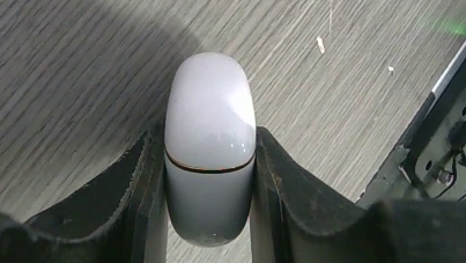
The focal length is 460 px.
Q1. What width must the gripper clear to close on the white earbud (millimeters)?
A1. 21

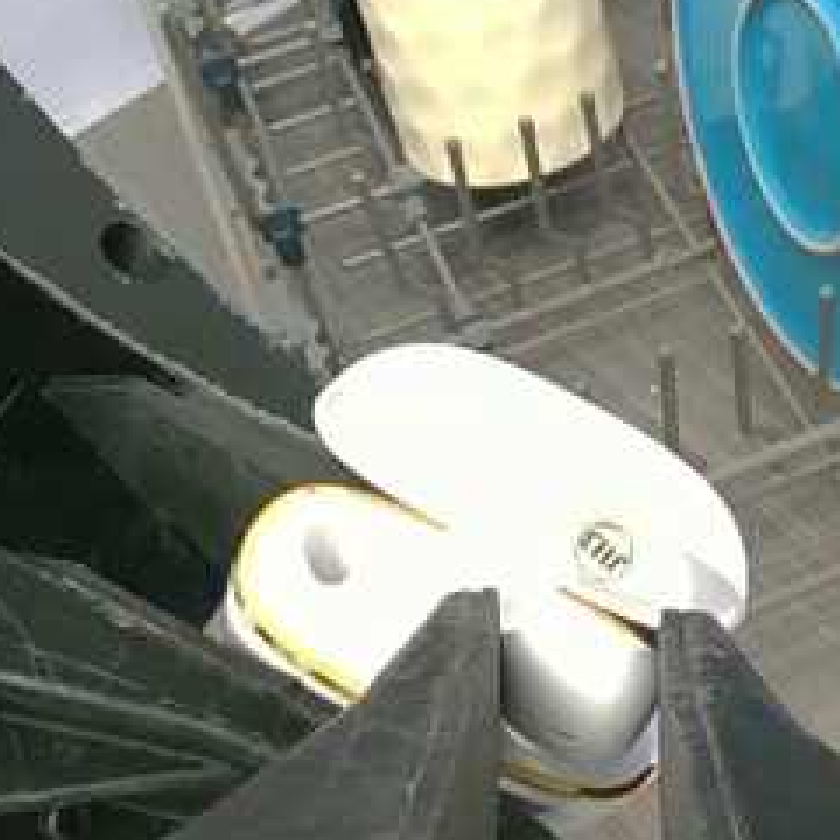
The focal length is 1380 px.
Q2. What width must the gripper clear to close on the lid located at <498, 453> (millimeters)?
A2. 19

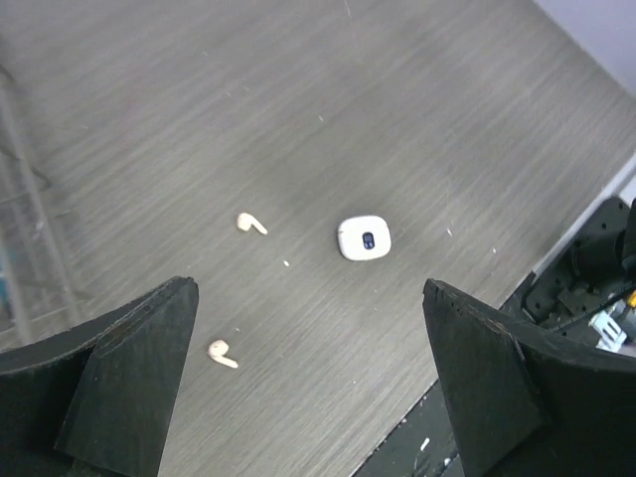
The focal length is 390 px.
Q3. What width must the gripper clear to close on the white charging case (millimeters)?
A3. 52

